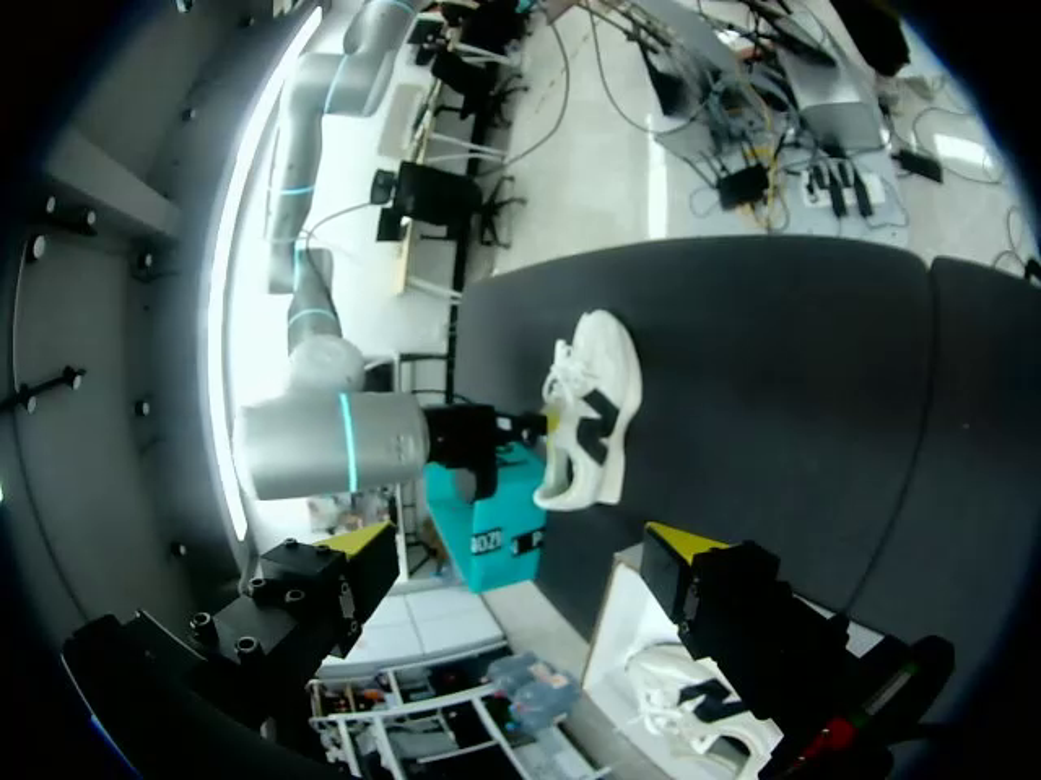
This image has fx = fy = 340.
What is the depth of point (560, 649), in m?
1.959
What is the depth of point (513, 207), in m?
2.366
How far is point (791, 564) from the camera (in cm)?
24.6
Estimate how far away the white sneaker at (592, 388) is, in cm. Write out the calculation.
True span ≈ 27.6 cm
Endpoints: (582, 508), (599, 310)
Span in the image = √((599 - 582)² + (508 - 310)²) = 199 px
Depth = focal length × true span / span in the image = 340 × 27.6 / 199 = 47.2 cm
